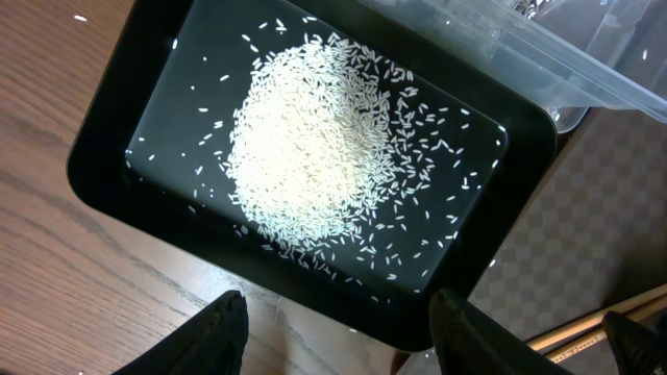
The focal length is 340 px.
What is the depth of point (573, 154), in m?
0.263
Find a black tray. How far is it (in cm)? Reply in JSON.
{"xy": [142, 193], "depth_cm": 24.8}
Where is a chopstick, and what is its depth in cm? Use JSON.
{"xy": [568, 331], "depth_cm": 28.7}
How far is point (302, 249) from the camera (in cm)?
26.3
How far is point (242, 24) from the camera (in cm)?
23.5
